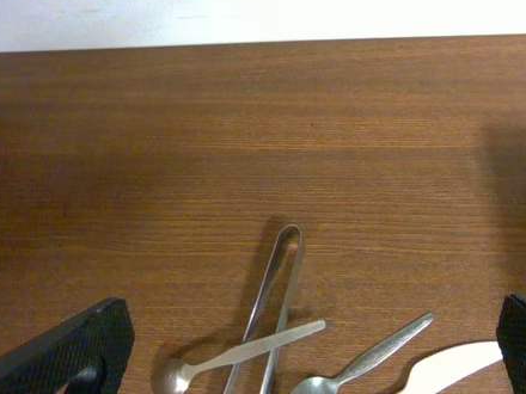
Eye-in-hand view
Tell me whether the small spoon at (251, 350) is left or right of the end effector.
left
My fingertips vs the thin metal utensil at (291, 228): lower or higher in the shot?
lower
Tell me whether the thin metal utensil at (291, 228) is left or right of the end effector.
left
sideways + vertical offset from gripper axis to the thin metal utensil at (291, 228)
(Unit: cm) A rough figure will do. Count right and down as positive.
[-2, 12]
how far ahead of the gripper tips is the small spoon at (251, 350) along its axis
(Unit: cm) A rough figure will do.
13
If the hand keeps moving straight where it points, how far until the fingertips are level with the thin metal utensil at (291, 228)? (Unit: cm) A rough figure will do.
22
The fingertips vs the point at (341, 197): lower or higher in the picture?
lower
